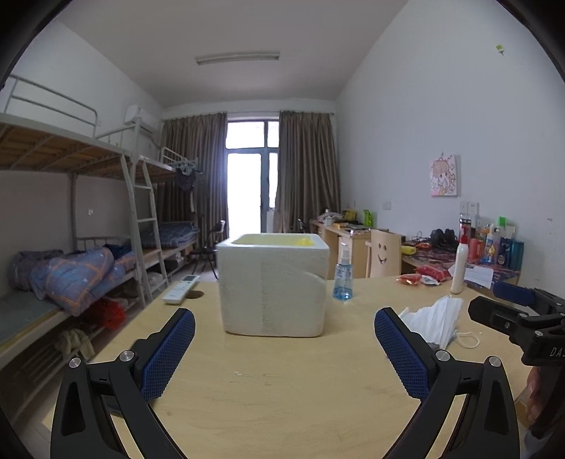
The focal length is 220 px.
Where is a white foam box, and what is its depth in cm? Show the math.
Location: (271, 276)
Edge pixels: (219, 284), (326, 285)
Size in the image = sqrt((326 - 219)^2 + (285 - 284)^2) = 107 px
Physical size: about 17.2 cm
Depth = focal length * physical size / size in the image = 220 * 17.2 / 107 = 35.4 cm
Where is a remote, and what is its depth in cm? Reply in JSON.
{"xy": [175, 295], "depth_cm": 46.7}
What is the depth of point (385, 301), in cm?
48.9
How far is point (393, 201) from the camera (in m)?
1.99
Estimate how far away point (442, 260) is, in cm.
87.1
